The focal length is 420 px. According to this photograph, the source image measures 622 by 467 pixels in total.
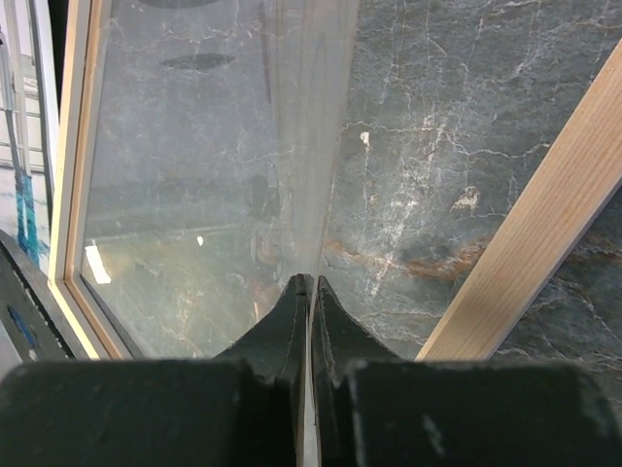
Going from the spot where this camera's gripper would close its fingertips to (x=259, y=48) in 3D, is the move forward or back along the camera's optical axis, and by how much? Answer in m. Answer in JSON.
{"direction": "forward", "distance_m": 0.052}

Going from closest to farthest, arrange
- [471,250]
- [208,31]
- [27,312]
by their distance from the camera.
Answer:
[471,250] → [208,31] → [27,312]

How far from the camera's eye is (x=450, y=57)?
0.14 meters

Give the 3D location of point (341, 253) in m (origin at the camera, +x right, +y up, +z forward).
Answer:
(0.013, -0.009, 0.184)

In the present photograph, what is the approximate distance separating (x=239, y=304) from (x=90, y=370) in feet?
0.68

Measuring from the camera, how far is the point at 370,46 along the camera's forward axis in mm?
161

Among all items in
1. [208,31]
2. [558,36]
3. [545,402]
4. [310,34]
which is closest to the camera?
[545,402]

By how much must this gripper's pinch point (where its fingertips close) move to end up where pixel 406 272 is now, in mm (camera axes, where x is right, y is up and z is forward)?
(37, 2, 14)

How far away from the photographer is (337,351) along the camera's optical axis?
80mm

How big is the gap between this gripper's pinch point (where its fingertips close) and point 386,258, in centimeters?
3.7

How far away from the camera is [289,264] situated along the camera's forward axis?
206 mm

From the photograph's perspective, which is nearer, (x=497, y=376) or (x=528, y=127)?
(x=497, y=376)

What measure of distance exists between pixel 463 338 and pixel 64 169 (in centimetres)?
32.1

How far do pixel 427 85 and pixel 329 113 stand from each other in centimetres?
4.5

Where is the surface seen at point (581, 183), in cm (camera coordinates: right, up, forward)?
(7.6, 1.4, 11.6)

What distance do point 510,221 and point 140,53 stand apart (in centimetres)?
25.1

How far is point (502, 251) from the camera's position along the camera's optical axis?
13.4 cm

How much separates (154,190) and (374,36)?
0.607 ft

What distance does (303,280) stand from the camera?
0.14m

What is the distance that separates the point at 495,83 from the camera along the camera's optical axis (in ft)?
0.44

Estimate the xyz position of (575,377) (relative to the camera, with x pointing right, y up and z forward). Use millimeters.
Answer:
(21, -12, 33)

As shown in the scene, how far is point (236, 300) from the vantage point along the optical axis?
0.24 meters

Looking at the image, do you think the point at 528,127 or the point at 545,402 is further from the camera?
the point at 528,127

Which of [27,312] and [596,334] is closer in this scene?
[596,334]

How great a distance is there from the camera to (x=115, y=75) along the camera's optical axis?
0.981ft

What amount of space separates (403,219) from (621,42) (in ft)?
0.27

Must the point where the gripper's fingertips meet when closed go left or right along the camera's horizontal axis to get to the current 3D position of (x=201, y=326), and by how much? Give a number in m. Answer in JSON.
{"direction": "left", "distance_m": 0.069}
